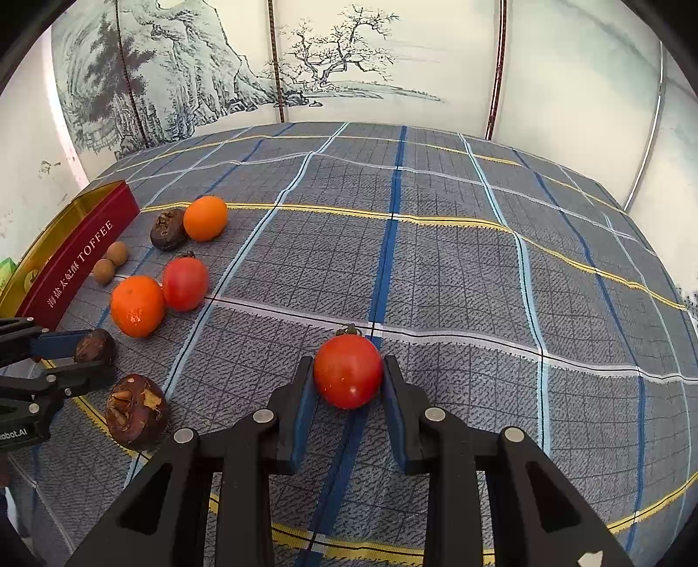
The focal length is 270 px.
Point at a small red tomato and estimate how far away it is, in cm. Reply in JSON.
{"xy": [348, 371], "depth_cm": 10.0}
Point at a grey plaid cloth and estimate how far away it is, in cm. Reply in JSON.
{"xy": [480, 271], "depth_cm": 16.8}
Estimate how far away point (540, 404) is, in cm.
10.8
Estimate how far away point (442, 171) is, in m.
0.27
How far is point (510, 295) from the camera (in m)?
0.15
